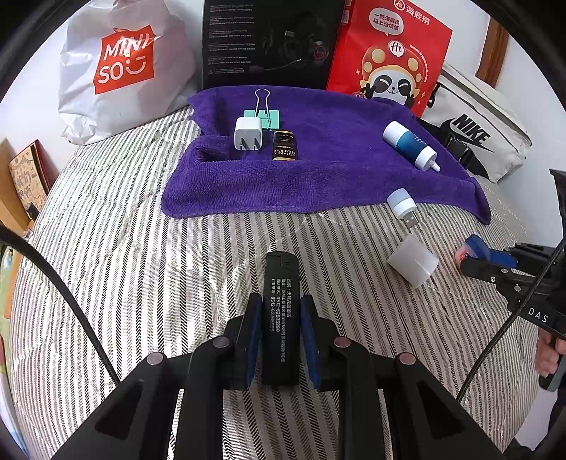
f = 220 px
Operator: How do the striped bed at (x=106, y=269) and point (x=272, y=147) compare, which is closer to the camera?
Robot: It's the striped bed at (x=106, y=269).
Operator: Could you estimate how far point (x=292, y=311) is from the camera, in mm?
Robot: I'd estimate 113 millimeters.
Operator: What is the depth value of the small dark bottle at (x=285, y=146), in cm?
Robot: It's roughly 19.4 centimeters from the lens.
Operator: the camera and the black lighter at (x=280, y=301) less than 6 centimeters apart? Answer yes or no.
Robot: No
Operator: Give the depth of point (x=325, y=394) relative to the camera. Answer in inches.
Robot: Roughly 3.9 inches.
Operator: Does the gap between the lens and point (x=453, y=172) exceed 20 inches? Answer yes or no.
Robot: No
